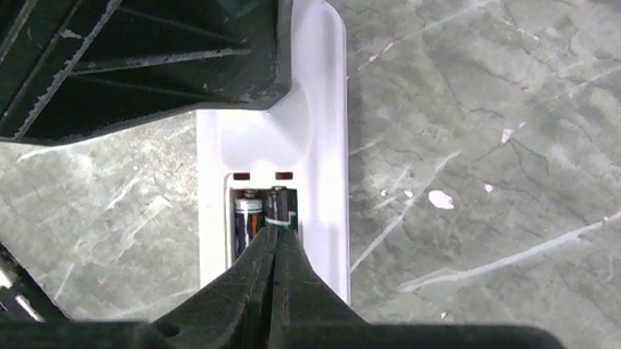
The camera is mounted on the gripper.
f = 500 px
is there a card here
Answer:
No.
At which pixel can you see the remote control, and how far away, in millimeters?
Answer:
(314, 112), 150mm
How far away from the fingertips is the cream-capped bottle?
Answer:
I can't answer that: there isn't a cream-capped bottle in the photo.
